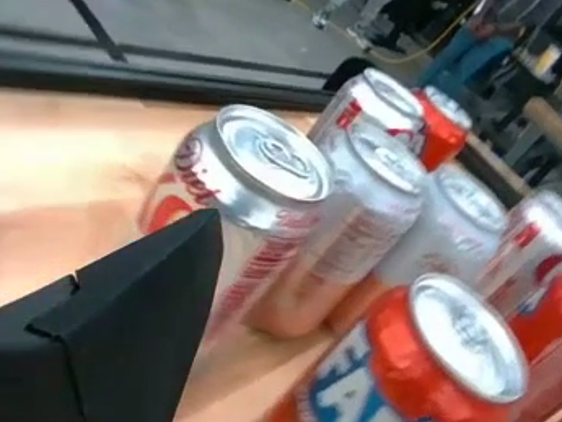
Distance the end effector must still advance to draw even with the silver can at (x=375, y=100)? In the pointing direction, the distance still to close between the jaws and the silver can at (x=375, y=100) is 281 mm.
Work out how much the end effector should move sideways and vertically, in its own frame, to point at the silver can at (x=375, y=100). The alignment correction needed for the silver can at (x=375, y=100) in the end effector's frame is 5 mm to the right and 50 mm down.
